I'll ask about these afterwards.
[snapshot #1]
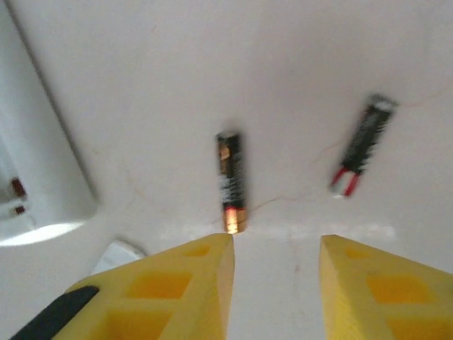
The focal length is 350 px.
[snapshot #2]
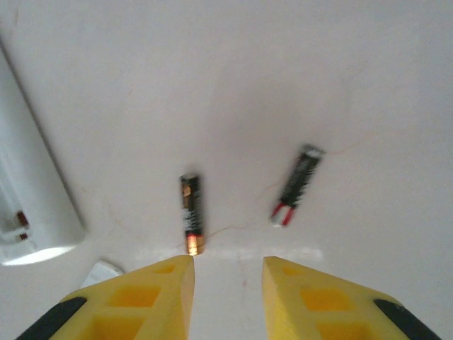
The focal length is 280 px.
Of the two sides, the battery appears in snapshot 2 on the right.
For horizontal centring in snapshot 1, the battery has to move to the left.
